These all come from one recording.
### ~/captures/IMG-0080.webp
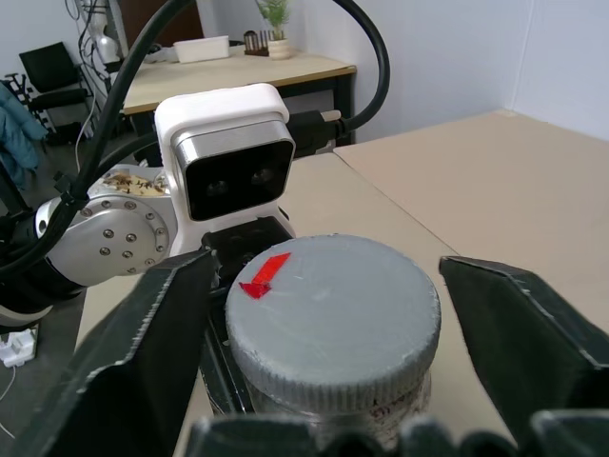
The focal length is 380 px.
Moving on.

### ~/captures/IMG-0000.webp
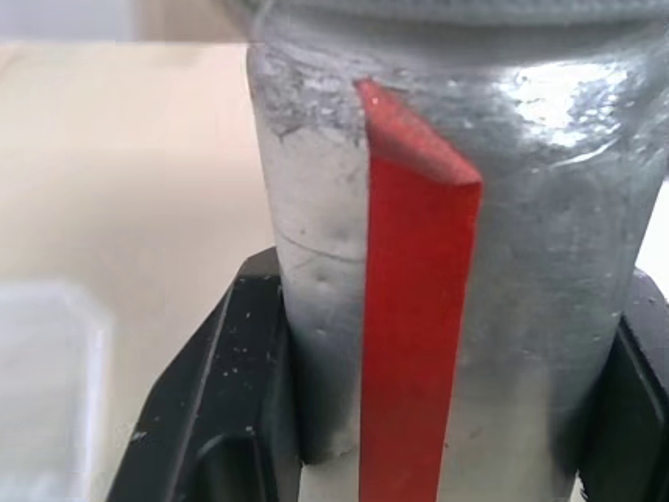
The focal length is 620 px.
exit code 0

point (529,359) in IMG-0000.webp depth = 0.061 metres
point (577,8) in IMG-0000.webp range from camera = 0.050 metres
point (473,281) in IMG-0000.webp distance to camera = 0.056 metres
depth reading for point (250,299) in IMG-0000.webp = 0.075 metres
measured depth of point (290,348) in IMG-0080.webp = 0.078 metres
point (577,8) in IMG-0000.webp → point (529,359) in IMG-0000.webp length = 0.034 metres
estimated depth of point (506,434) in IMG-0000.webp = 0.067 metres
